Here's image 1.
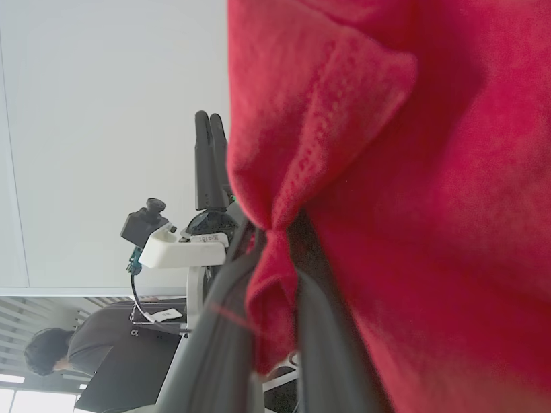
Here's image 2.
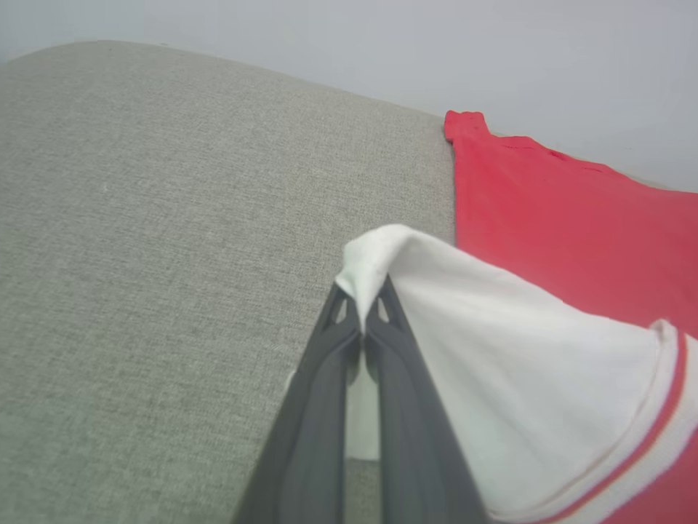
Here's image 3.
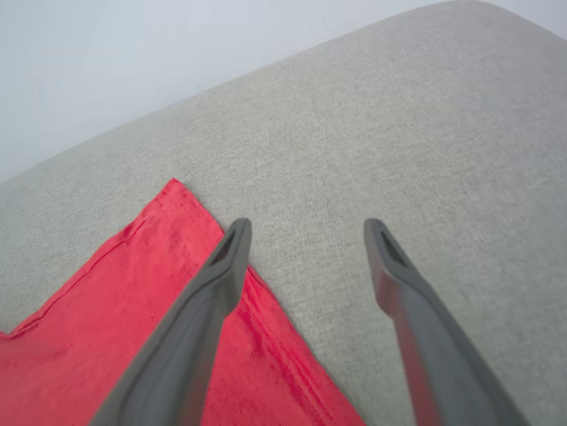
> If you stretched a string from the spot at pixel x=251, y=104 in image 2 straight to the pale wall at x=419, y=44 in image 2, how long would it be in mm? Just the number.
307
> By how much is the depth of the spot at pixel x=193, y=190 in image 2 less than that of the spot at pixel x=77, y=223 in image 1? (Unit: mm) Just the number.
869
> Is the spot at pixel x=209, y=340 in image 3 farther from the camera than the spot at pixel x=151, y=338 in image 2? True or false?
false
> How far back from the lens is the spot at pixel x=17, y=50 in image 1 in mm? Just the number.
940
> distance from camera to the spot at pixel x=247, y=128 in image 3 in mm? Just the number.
306
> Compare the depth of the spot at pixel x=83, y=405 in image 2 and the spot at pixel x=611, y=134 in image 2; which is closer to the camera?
spot at pixel x=83, y=405 in image 2
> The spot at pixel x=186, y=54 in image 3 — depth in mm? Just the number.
544
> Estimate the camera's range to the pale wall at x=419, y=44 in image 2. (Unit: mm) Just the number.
487
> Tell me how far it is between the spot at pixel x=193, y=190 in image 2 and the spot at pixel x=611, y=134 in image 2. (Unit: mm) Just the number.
619
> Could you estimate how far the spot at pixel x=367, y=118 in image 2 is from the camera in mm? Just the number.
341
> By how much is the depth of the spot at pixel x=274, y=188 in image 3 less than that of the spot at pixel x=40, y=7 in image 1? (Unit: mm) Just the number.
672
